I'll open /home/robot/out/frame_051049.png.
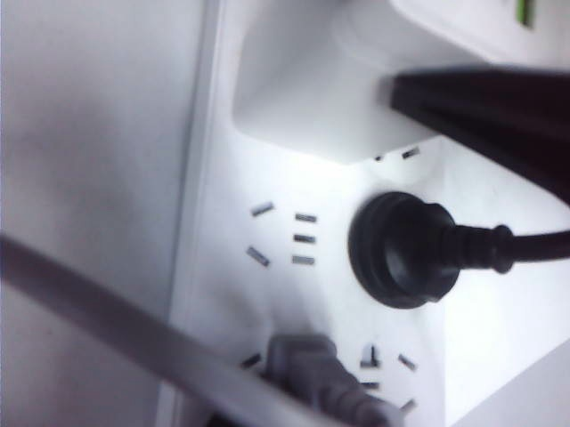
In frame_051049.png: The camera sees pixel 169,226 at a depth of 11.9 cm.
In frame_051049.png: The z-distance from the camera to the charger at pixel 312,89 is 8.3 cm.
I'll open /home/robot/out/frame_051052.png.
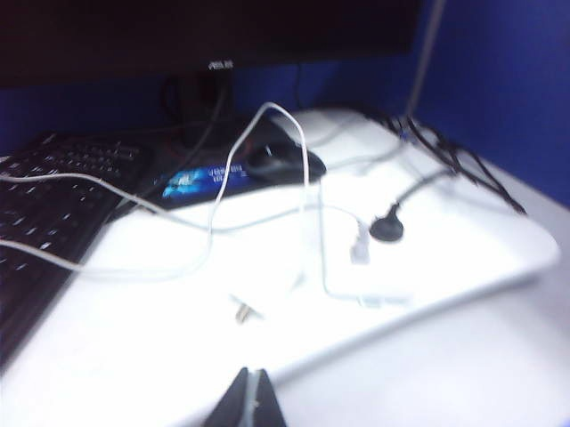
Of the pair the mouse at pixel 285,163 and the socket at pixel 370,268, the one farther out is the mouse.
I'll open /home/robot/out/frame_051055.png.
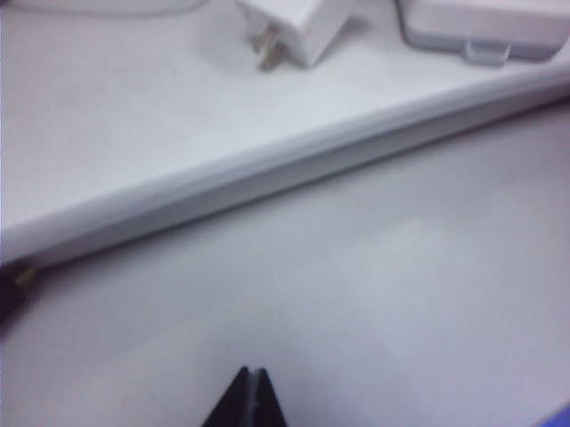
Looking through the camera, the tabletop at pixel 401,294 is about 18.3 cm away.
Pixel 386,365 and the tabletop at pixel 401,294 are 3.3 cm apart.
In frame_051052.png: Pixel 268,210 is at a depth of 49.6 cm.
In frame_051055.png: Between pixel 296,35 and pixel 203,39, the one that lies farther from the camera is pixel 203,39.
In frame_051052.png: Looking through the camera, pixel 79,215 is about 41.6 cm away.
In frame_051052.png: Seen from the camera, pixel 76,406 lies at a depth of 28.7 cm.
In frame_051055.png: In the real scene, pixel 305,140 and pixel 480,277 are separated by 10.4 cm, point to point.
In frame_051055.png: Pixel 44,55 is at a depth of 20.7 cm.
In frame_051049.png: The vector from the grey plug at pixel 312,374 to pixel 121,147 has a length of 8.1 cm.
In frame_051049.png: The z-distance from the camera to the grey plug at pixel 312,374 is 9.6 cm.
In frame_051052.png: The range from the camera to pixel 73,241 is 39.1 cm.
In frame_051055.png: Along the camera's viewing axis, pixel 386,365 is 16.3 cm out.
